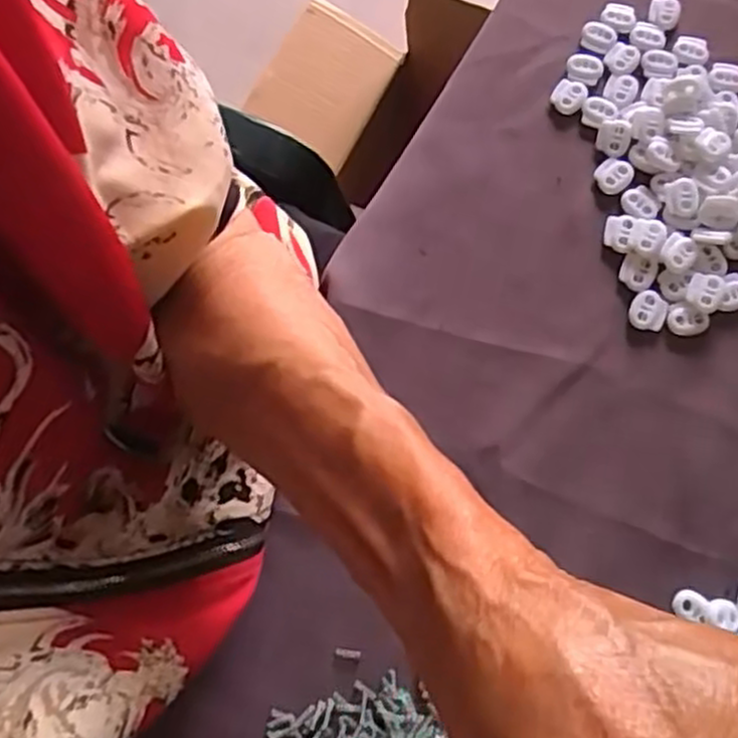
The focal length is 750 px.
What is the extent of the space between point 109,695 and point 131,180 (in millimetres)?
177

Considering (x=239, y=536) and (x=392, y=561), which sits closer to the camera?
(x=392, y=561)

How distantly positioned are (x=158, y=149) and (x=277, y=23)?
43.63 inches

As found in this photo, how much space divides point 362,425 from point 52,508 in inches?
5.63

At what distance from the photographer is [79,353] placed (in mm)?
294

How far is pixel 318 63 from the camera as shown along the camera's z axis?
78.0cm

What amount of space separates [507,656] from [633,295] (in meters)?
0.27

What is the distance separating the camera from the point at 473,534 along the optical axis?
0.604ft

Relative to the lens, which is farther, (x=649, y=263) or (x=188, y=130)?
(x=649, y=263)

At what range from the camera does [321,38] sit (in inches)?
30.52

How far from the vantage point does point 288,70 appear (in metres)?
0.77

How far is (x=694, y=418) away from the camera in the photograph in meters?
0.37

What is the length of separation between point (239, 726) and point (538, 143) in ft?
1.08

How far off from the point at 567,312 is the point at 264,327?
19.6 cm

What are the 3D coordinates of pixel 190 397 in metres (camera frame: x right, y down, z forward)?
(-0.060, 0.008, 0.285)

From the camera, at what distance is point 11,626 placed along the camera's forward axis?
30.2 centimetres

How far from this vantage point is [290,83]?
2.550 feet

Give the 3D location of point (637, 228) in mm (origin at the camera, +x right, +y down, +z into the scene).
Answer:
(149, -77, 387)

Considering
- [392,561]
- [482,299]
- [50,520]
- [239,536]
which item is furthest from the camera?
[482,299]

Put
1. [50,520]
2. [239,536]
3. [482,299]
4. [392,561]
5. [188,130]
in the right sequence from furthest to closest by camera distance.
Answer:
[482,299] → [239,536] → [50,520] → [188,130] → [392,561]

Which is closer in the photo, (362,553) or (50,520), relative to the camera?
(362,553)

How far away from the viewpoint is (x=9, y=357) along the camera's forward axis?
24.6 centimetres

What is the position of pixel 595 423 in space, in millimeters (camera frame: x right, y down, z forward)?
(118, 27, 378)
